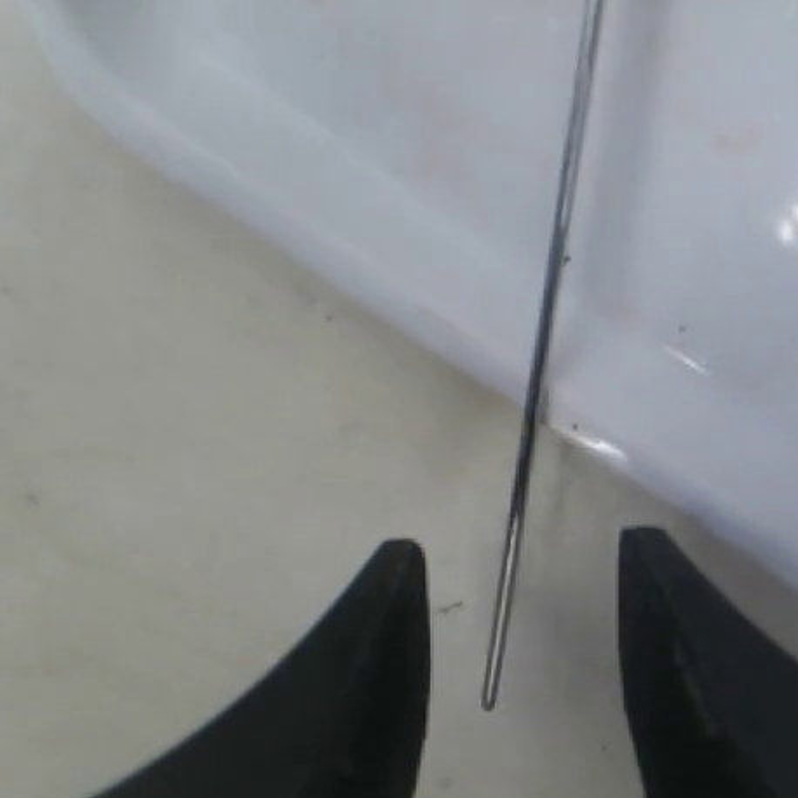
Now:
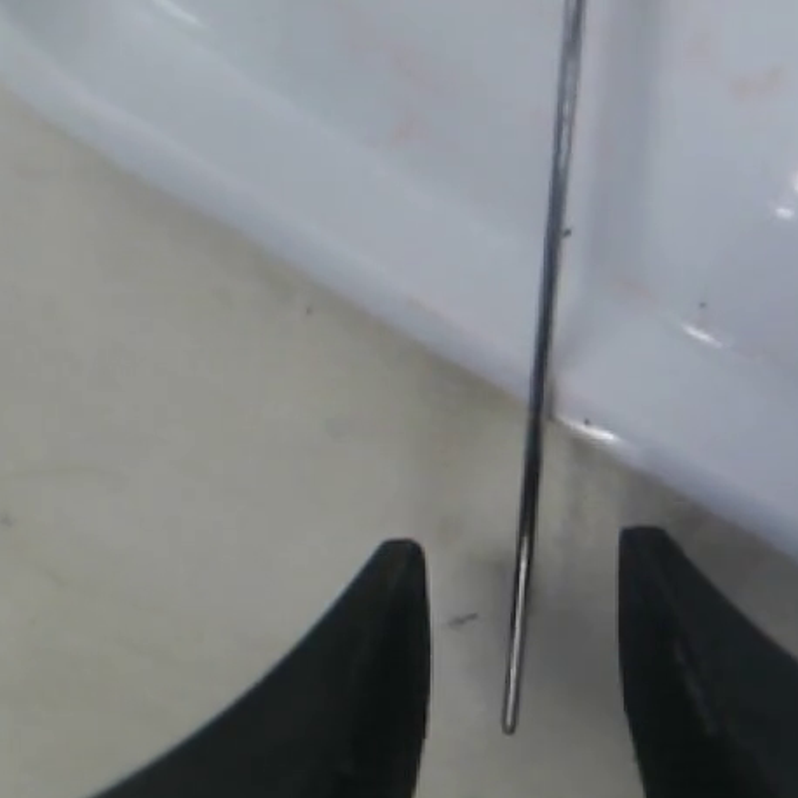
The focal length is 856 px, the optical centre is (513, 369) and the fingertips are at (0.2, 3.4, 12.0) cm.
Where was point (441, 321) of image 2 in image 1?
[451, 331]
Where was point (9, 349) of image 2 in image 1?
[48, 338]
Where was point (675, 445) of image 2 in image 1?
[654, 451]
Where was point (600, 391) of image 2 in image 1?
[590, 400]
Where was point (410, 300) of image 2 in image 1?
[421, 309]
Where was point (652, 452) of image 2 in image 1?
[633, 457]
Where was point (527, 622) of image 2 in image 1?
[510, 609]
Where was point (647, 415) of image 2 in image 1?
[630, 424]
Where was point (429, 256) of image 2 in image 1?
[443, 273]
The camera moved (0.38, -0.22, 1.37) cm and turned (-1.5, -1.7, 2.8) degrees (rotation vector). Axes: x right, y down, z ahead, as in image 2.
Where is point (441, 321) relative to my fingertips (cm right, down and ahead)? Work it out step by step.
In image 1: (451, 331)
Lens distortion: small
Without the rotation = (451, 331) rotated by (1.5, 1.7, -2.8) degrees = (474, 311)
Shift in x = 474 - 441 = 33 px
Pixels from centre = 474 - 513 = -39 px
Depth = (focal length * move right - pixels from centre * move ahead) / shift = (856 * 0.38 - (-39) * 1.37) / 33 = (325.28 - (-53.43)) / 33 = 378.71 / 33 = 11.5 cm
Right of the camera = (x - centre x) * depth / focal length = (441 - 513) * 11.5 / 856 = -1.0 cm
Down from the camera = (y - centre y) * depth / focal length = (321 - 369) * 11.5 / 856 = -0.6 cm
Offset = (right, down, depth) - fingertips = (-1.0, -0.6, 11.5) - (0.2, 3.4, 12.0) = (-1.2, -4.0, -0.5) cm
Between the fingers? no
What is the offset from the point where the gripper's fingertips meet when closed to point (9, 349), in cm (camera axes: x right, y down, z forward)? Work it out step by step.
In image 1: (48, 338)
Lens distortion: small
Without the rotation = (48, 338) rotated by (1.5, 1.7, -2.8) degrees = (78, 338)
Shift in x = 78 - 9 = 69 px
Pixels from centre = 78 - 513 = -435 px
Depth = (focal length * move right - pixels from centre * move ahead) / shift = (856 * 0.38 - (-435) * 1.37) / 69 = (325.28 - (-595.95)) / 69 = 921.23 / 69 = 13.4 cm
Right of the camera = (x - centre x) * depth / focal length = (9 - 513) * 13.4 / 856 = -7.9 cm
Down from the camera = (y - centre y) * depth / focal length = (349 - 369) * 13.4 / 856 = -0.3 cm
Offset = (right, down, depth) - fingertips = (-7.9, -0.3, 13.4) - (0.2, 3.4, 12.0) = (-8.1, -3.7, 1.4) cm
Between the fingers? no
